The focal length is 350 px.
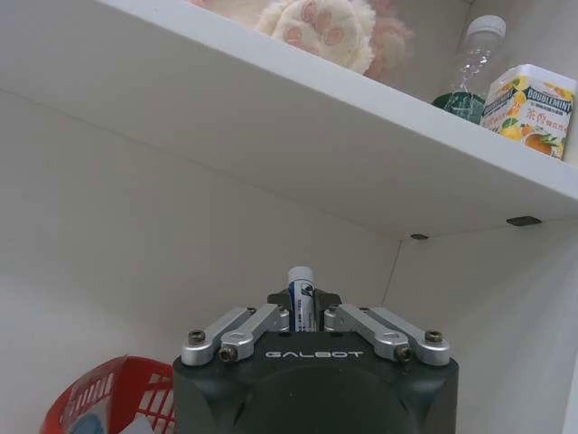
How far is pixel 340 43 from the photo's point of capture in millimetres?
196

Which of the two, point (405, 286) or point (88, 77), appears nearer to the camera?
point (88, 77)

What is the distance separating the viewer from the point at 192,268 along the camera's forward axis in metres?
0.38

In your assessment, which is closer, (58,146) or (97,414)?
(97,414)

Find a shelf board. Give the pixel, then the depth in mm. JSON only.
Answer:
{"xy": [272, 117], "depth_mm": 220}

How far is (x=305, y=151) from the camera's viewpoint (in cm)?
25.4

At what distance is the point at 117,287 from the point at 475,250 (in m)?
0.34

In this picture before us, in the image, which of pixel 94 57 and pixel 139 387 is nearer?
pixel 94 57

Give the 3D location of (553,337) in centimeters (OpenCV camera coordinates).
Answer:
(14.7, 6.5, 19.2)

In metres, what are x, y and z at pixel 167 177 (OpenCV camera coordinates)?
(-0.130, -0.046, 0.391)

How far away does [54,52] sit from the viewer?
0.789 ft

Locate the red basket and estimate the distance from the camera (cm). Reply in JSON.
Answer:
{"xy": [95, 399], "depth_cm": 28.4}

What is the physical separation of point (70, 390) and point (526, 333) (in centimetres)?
29.8

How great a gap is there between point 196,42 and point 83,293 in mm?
304

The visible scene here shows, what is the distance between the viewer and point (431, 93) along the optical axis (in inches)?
17.70

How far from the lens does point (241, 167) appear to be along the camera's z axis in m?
0.35

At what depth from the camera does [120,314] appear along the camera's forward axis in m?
0.37

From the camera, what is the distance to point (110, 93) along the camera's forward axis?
0.28 meters

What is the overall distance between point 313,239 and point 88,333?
0.26 meters
